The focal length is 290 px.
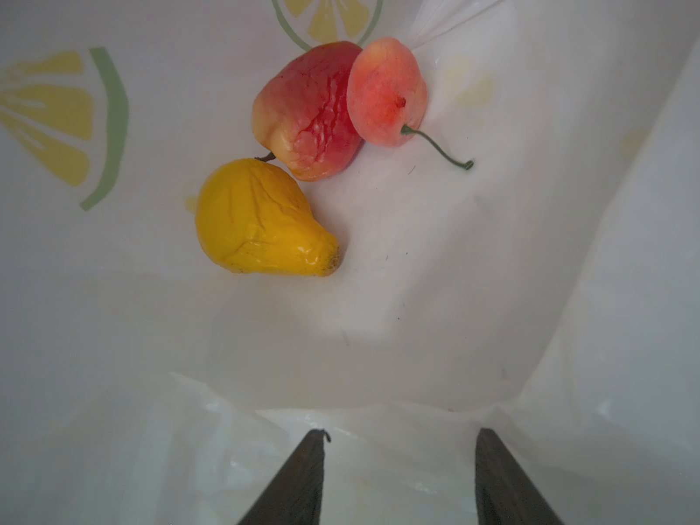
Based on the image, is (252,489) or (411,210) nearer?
(411,210)

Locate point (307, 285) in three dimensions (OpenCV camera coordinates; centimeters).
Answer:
(-2.6, 1.4, 19.1)

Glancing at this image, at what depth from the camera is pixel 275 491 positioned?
0.221 ft

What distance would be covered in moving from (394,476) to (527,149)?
152 mm

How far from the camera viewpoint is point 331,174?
7.24 inches

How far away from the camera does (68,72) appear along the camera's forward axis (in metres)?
0.30

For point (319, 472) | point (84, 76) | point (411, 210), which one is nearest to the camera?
point (319, 472)

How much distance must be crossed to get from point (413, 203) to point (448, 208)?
2.0cm

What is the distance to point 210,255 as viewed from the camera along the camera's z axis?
6.77 inches

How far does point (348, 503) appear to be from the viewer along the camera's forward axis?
0.15 m

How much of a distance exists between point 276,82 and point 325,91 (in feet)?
0.09

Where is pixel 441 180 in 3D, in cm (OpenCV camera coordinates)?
(4.7, -3.9, 14.6)

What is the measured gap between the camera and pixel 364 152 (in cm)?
18.0

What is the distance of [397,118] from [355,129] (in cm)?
2.4

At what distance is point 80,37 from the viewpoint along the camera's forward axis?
290mm

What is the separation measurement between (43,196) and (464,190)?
47.6 centimetres

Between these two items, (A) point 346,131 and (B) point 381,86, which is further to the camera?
(A) point 346,131

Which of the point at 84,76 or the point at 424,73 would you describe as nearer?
the point at 424,73

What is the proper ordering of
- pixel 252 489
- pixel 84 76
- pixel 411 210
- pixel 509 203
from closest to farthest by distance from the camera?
pixel 509 203 → pixel 411 210 → pixel 252 489 → pixel 84 76

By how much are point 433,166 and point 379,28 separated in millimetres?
102

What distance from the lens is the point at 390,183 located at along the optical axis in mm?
164

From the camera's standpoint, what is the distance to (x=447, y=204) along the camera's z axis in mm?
142

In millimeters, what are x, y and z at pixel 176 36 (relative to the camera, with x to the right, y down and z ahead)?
(-167, -207, 308)
